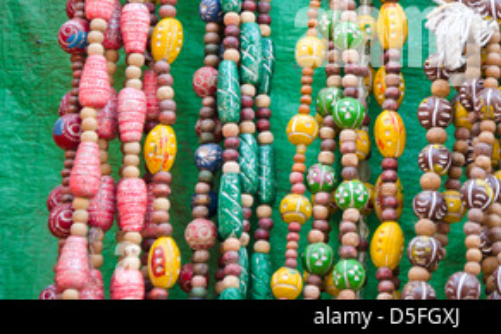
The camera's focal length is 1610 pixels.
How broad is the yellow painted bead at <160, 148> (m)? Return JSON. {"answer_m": 0.015}
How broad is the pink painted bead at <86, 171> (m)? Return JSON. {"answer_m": 0.012}
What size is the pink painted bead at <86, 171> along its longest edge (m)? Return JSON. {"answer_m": 0.024}
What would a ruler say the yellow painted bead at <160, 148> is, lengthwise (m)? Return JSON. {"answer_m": 0.022}
